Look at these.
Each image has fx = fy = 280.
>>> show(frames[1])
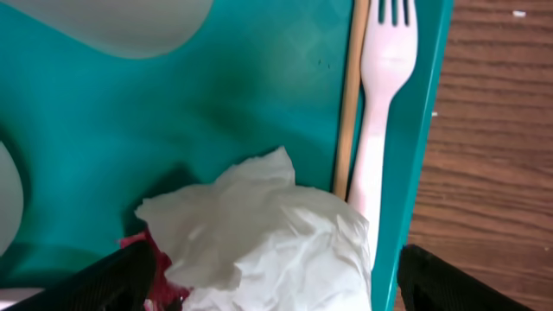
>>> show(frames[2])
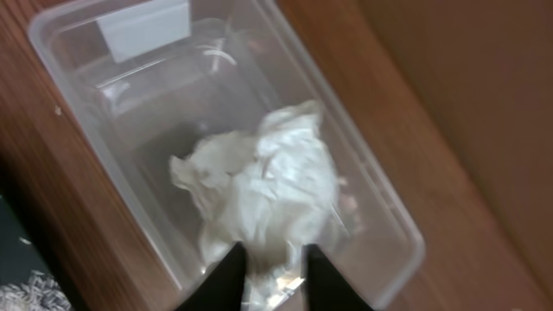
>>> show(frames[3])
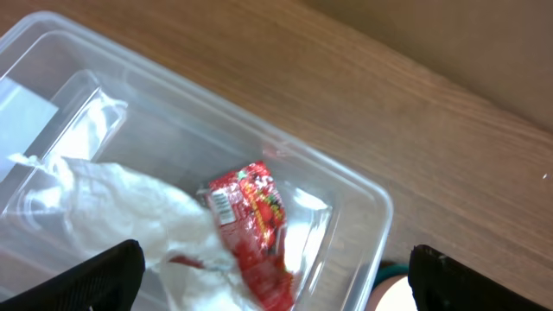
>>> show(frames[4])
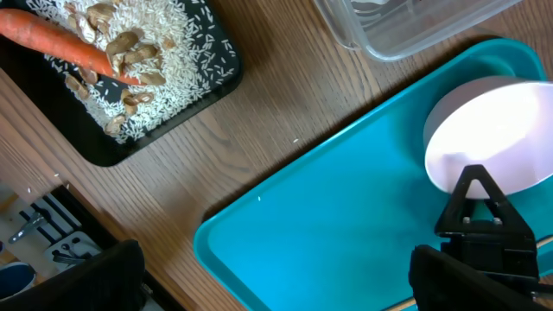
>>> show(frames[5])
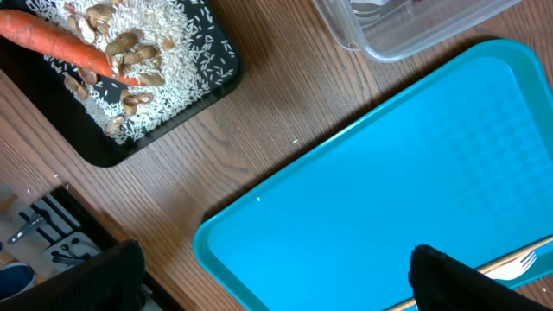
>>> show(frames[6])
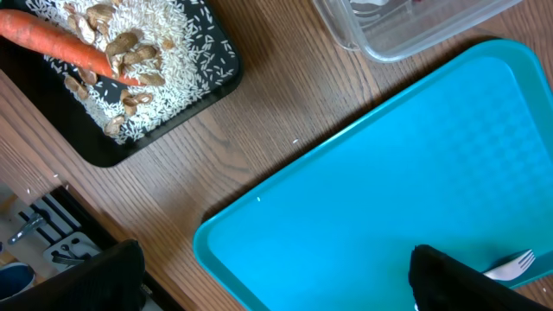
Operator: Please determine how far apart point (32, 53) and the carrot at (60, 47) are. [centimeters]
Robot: 4.9 centimeters
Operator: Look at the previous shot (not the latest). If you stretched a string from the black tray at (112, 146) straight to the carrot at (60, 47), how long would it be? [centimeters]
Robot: 10.5 centimeters
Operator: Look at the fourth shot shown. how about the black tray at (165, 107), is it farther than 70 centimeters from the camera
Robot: no
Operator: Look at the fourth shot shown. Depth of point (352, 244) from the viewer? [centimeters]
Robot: 35.1 centimeters
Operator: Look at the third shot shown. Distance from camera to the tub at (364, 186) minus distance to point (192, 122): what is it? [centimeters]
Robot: -8.5 centimeters
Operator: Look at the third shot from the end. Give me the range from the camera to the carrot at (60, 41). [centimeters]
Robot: 25.2 centimeters
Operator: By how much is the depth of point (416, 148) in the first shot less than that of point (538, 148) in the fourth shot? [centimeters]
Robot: 12.4 centimeters
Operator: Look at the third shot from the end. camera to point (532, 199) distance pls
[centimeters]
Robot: 32.2 centimeters
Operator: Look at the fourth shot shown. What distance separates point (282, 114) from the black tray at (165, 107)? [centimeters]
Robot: 12.3 centimeters
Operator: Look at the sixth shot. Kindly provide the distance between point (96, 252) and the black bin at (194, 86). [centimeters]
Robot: 23.3 centimeters
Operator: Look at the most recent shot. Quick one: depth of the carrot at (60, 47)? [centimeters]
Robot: 25.3 centimeters
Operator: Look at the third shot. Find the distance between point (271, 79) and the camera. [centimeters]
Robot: 34.0 centimeters
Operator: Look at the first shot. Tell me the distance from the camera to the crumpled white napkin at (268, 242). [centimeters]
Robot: 11.0 centimeters
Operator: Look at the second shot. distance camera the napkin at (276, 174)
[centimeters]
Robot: 11.2 centimeters
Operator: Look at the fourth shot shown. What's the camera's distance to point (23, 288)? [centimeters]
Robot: 33.8 centimeters
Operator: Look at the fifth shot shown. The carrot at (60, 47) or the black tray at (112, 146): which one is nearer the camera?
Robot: the carrot
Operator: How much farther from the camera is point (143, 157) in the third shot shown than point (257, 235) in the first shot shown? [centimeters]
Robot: 18.8 centimeters
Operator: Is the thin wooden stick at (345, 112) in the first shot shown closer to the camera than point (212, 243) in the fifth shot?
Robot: yes
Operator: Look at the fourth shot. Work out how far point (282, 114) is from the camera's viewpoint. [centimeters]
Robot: 29.6 centimeters
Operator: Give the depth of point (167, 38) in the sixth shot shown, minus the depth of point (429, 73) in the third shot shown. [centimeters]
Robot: -10.3 centimeters
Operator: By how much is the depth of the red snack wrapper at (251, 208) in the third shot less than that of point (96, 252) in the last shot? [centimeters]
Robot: 6.2 centimeters
